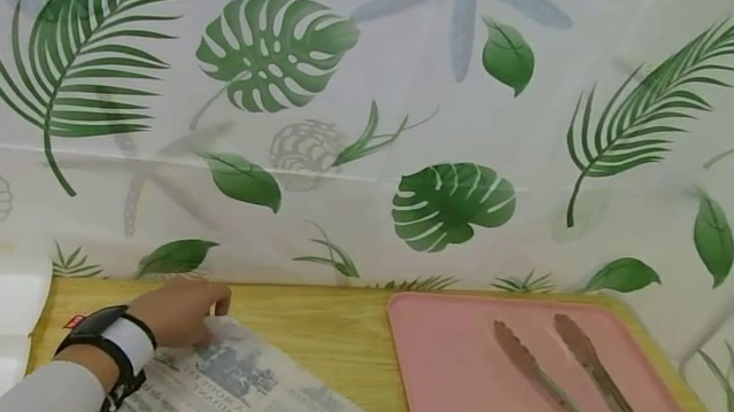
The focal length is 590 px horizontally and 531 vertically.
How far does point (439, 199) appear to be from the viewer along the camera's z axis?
696 mm

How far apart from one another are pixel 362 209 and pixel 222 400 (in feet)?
0.879

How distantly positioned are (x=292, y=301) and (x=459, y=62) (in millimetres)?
380

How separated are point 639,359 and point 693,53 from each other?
15.34 inches

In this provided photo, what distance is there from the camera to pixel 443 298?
2.592 ft

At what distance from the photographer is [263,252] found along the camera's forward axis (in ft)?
2.337

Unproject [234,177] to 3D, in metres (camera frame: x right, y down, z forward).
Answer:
(-0.143, -0.033, 0.629)

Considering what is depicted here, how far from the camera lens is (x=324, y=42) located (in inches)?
21.28

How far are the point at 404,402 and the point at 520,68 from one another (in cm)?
39.9

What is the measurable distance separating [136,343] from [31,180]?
0.262 metres

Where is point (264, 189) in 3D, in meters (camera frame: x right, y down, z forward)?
(-0.113, -0.020, 0.647)

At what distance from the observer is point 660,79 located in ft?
2.114

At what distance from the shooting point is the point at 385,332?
73.3cm

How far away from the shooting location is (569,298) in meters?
0.877

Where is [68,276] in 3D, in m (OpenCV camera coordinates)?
(-0.362, 0.096, 0.692)

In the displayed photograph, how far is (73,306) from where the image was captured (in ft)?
2.231

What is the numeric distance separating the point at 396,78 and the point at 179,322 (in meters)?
0.328

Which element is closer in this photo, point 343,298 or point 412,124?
point 412,124

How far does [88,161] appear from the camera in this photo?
1.947 feet
